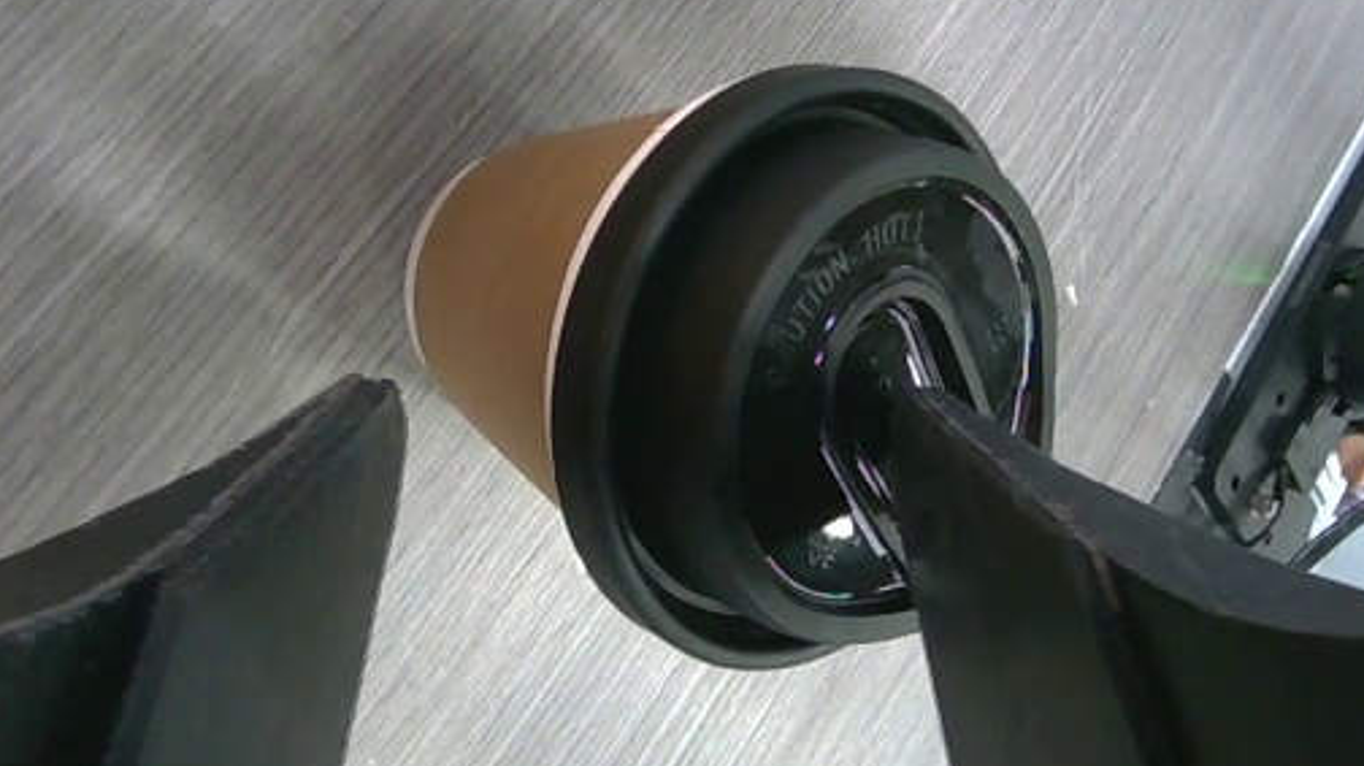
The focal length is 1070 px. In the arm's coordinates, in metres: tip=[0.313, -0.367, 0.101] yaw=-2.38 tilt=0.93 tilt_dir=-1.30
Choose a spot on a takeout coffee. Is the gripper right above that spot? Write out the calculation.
Takeout coffee: pixel (683, 307)
Where the gripper would land: (641, 401)
Offset right in the image ≈ -0.005 m (as if seen from straight overhead; perspective puts the point's pixel right of the landing spot)
Offset up in the image ≈ 0.015 m
Image right, in the arm's axes = (cos(yaw), sin(yaw)) = (cos(-2.38), sin(-2.38)) = (-0.724, -0.690)
Image up, in the arm's axes = (-sin(yaw), cos(yaw)) = (0.690, -0.724)
Move = offset right * image right + offset up * image up = -0.005 * (-0.724, -0.690) + 0.015 * (0.690, -0.724) = (0.014, -0.007) m
New position = tip + move = (0.313, -0.367) + (0.014, -0.007) = (0.327, -0.374) m
Distance to move = sqrt(0.014^2 + (-0.007)^2) = 0.016 m
Lined up (within 0.02 m)? 0.016 < 0.02, so yes
